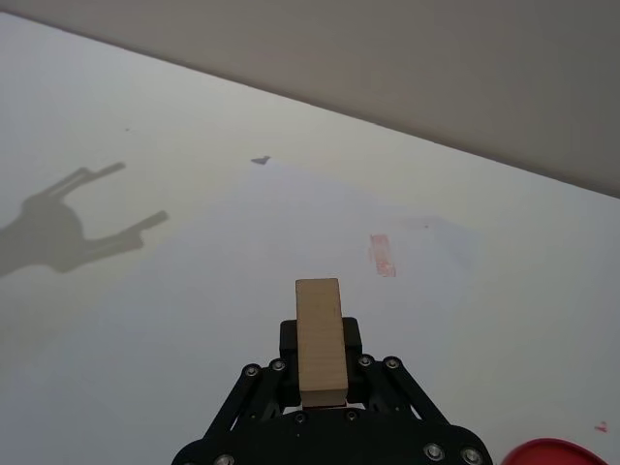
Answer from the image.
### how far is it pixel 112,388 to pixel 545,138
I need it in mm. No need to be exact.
376mm

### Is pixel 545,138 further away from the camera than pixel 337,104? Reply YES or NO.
NO

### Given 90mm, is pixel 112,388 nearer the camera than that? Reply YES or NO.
NO

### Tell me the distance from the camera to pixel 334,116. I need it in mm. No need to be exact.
403mm

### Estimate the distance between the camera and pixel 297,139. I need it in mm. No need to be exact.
378mm

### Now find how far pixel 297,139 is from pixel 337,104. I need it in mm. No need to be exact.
70mm

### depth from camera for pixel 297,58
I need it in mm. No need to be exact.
397mm

